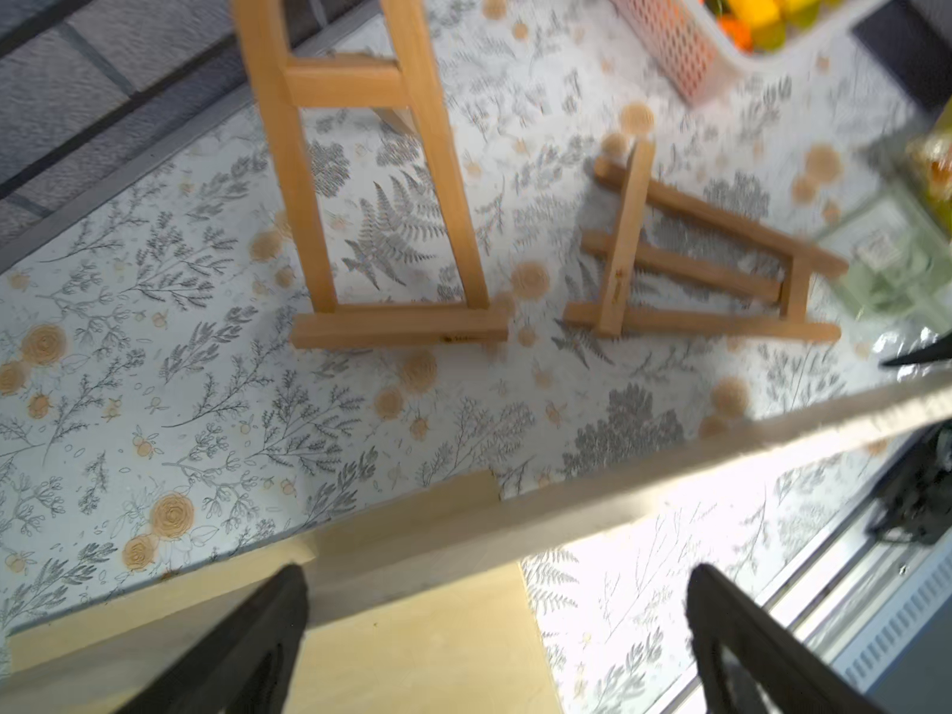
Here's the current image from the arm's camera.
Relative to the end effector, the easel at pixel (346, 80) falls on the left.
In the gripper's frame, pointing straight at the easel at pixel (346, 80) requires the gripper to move up.
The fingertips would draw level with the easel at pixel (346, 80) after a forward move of 19.4 centimetres.
